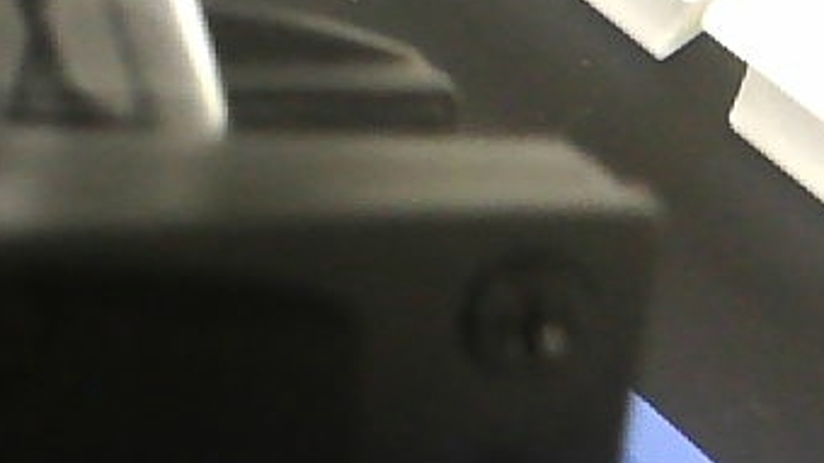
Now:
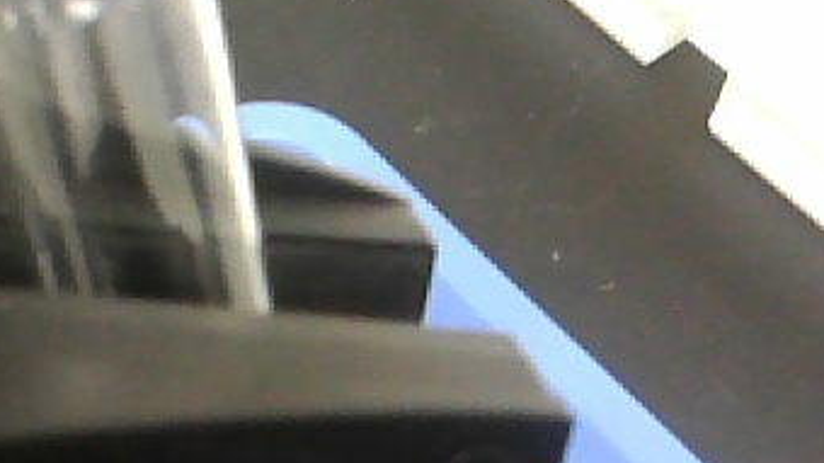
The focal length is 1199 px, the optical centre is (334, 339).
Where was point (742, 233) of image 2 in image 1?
[767, 235]
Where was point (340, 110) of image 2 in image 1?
hidden
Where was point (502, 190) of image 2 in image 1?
hidden
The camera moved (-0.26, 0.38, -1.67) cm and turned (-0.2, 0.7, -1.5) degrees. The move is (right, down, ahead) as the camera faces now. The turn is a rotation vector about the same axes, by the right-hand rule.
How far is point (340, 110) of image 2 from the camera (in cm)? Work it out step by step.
Same point in image 1: hidden, so can't triangulate
Estimated depth ≈ 41.9 cm
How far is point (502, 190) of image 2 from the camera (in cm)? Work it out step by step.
Same point in image 1: hidden, so can't triangulate
Estimated depth ≈ 39.9 cm
